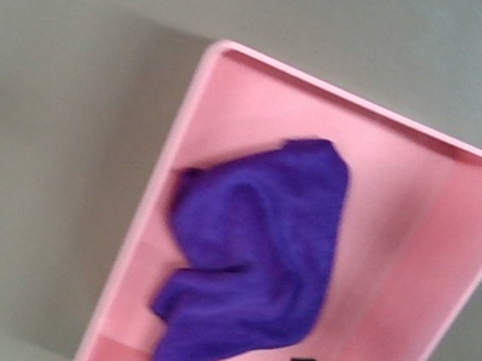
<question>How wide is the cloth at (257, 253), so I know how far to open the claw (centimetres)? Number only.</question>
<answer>13.7</answer>
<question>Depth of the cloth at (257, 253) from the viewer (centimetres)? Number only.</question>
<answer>46.0</answer>
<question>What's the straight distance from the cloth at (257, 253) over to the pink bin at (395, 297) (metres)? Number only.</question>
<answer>0.129</answer>
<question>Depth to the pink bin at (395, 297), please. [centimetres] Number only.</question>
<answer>47.3</answer>
